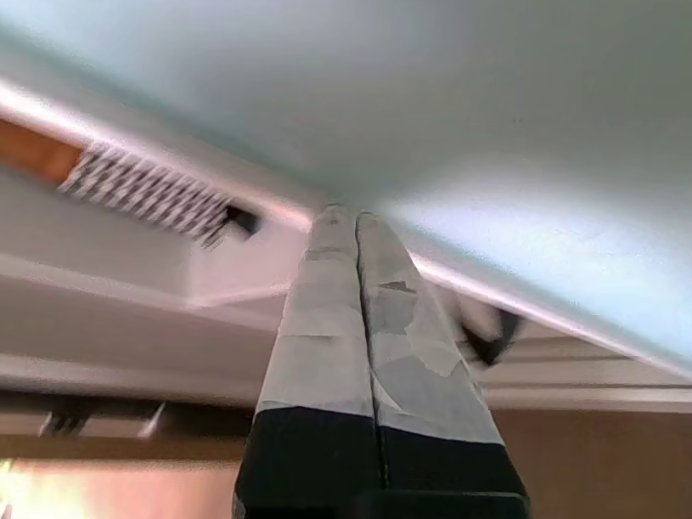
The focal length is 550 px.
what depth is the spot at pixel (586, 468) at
Depth: 91.2 cm.
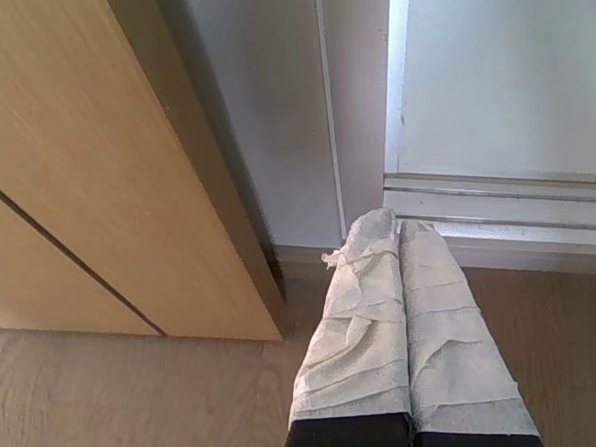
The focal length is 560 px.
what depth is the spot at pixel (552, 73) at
Depth: 83.0 cm.
